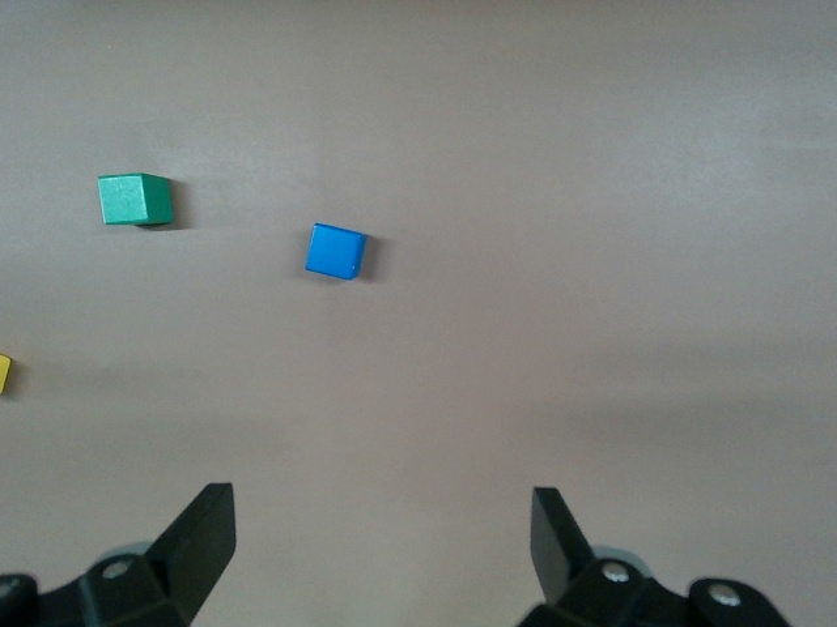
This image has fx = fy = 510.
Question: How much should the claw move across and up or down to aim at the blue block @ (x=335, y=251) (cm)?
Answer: 7.4 cm to the left, 8.4 cm up

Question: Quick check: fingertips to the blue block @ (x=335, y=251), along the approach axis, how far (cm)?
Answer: 36.6 cm

